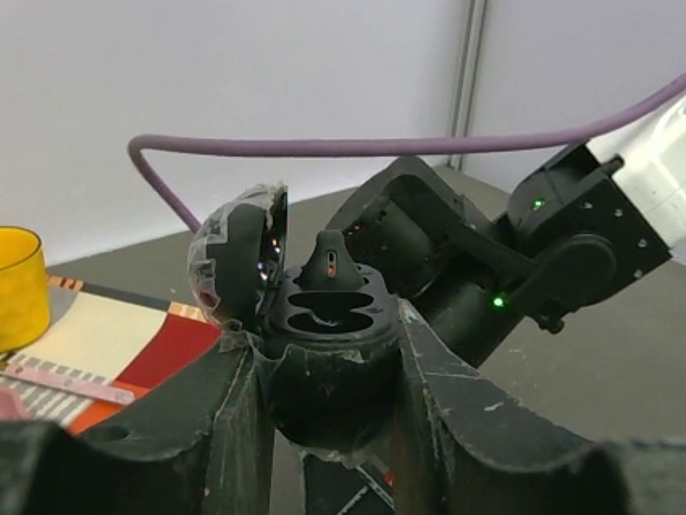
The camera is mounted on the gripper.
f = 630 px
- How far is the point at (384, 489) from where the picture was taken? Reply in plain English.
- The point at (384, 489) lies at roughly 0.353 m from the camera.
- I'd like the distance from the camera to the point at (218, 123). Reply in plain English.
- From the lens, the point at (218, 123) is about 0.790 m away.
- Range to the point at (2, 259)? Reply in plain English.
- Relative to the camera, the point at (2, 259) sits at a depth of 0.563 m.
